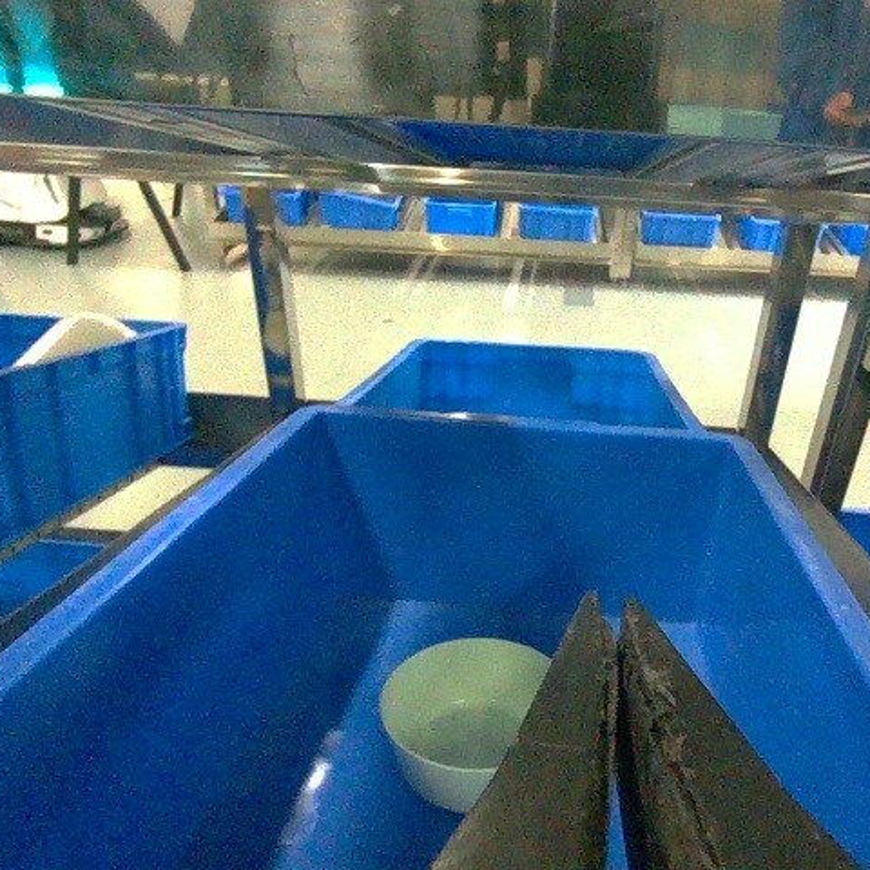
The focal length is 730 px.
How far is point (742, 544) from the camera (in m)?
0.488
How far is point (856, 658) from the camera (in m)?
0.296
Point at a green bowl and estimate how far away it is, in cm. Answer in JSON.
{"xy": [466, 720], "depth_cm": 48.4}
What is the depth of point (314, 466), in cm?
55.0
